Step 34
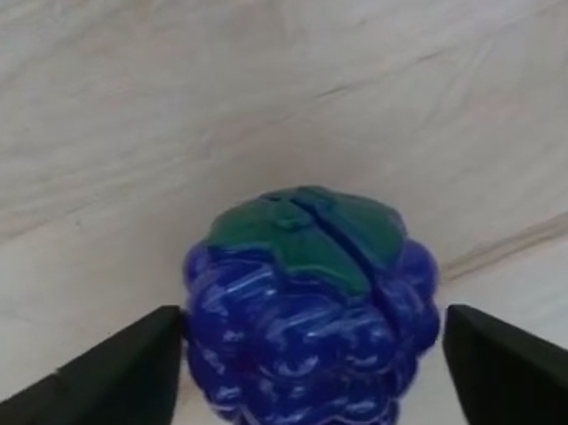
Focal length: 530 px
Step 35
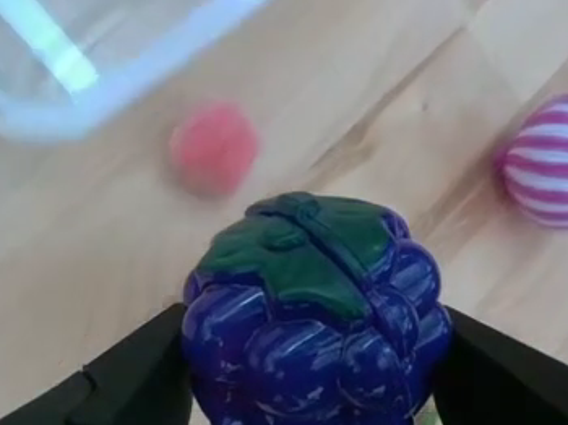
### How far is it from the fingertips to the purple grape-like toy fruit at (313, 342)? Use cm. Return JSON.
{"value_cm": 4}

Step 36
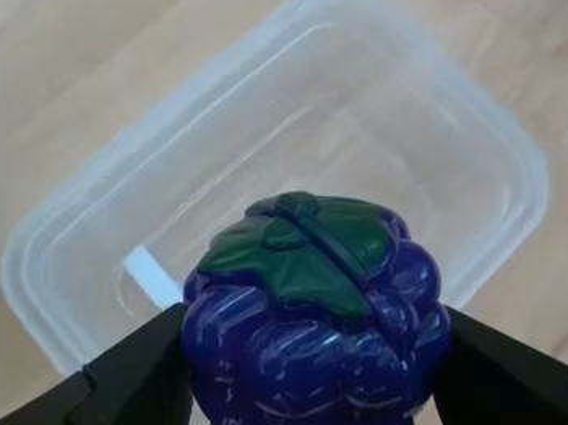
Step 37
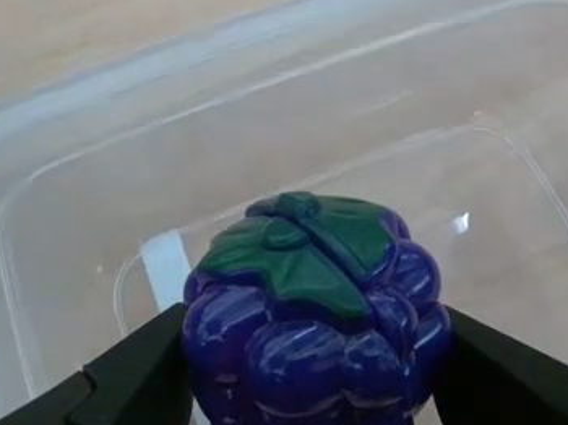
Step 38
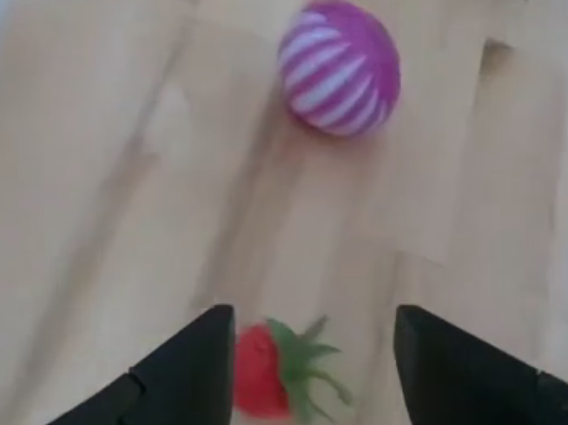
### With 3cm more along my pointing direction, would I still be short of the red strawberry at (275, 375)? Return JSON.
{"value": true}

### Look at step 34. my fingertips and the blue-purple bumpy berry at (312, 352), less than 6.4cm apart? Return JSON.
{"value": true}

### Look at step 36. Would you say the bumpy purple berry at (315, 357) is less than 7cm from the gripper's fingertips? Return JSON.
{"value": true}

